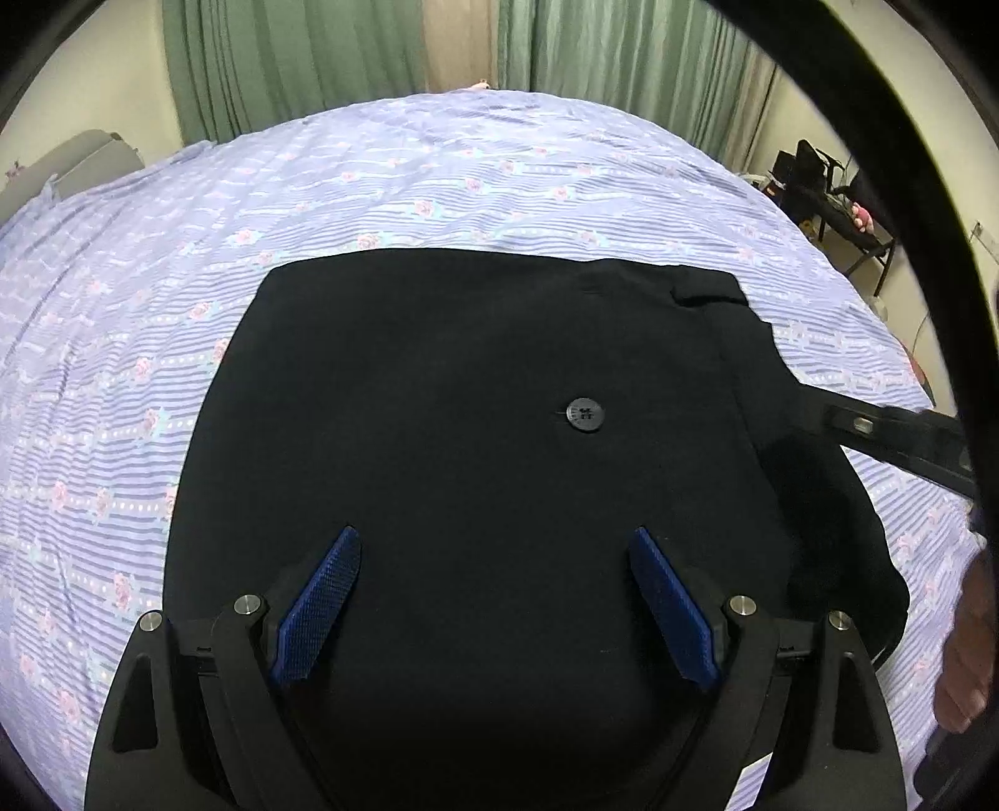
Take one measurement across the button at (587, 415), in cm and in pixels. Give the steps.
True size ≈ 1.7 cm
Opposite edges: (567, 405), (602, 423)
Apparent size = sqrt((602 - 567)^2 + (423 - 405)^2) = 39 px
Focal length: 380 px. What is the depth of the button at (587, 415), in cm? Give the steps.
Distance = focal length * true size / apparent size = 380 * 1.7 / 39 = 16.6 cm
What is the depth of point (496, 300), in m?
0.202
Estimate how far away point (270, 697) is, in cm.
4.5
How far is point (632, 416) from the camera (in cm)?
16.4
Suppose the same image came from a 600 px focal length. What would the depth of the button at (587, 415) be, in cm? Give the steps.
Distance = focal length * true size / apparent size = 600 * 1.7 / 39 = 26.2 cm
